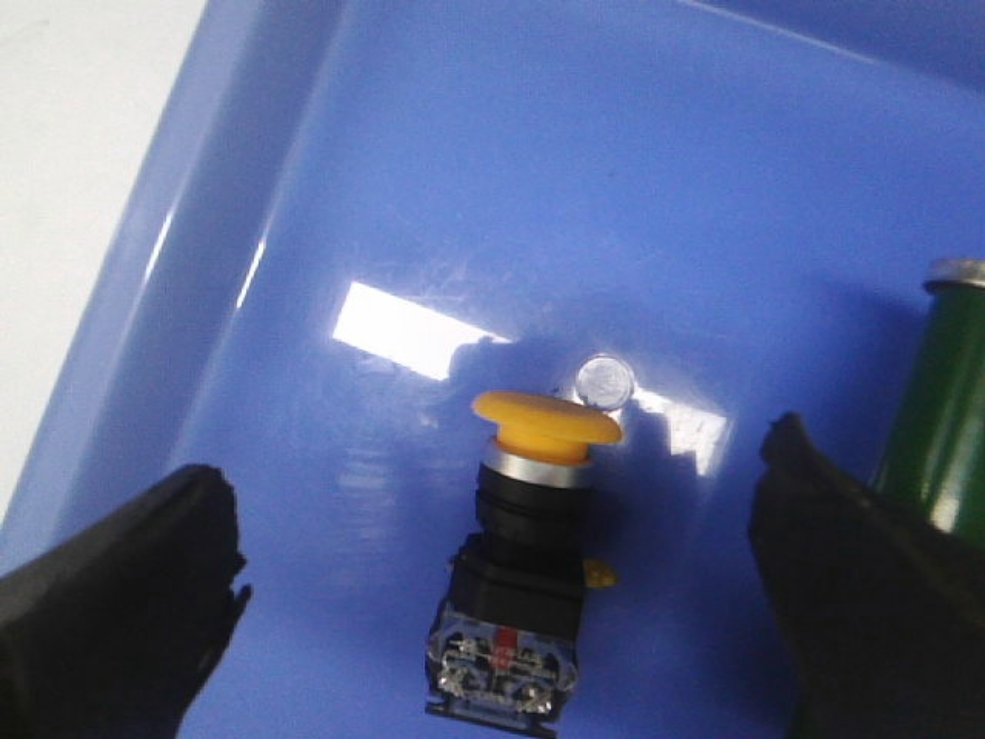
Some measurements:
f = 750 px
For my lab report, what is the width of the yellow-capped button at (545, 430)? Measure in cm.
around 1.7 cm
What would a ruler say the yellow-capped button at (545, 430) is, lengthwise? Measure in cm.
around 3.4 cm
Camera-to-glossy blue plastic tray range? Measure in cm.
around 22.4 cm
